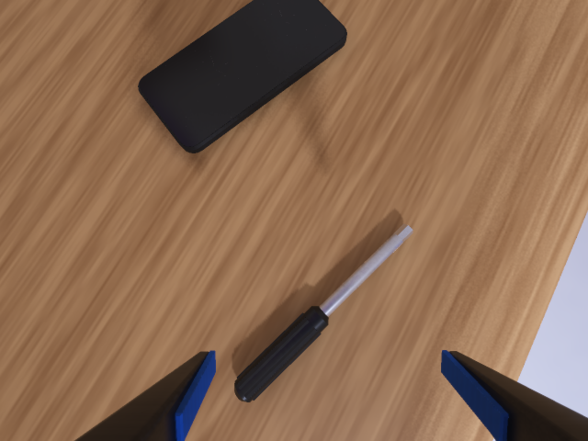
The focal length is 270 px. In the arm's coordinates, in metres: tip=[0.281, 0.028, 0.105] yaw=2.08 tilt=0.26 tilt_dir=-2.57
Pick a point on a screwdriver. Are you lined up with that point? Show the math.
Screwdriver: pixel (309, 326)
Where the gripper would land: (316, 320)
Gap right in the image ≈ -0.005 m
Gap up in the image ≈ -0.004 m
Image right, in the arm's axes = (cos(yaw), sin(yaw)) = (cos(2.08), sin(2.08)) = (-0.487, 0.873)
Image up, in the arm's axes = (-sin(yaw), cos(yaw)) = (-0.873, -0.487)
Move = gap right × image right + gap up × image up = -0.005 × (-0.487, 0.873) + (-0.004) × (-0.873, -0.487) = (0.006, -0.002) m
New position = tip + move = (0.281, 0.028) + (0.006, -0.002) = (0.287, 0.026) m
Length of the move = √(0.006² + (-0.002)²) = 0.006 m
Lined up (within 0.02 m)? 0.006 < 0.02, so yes
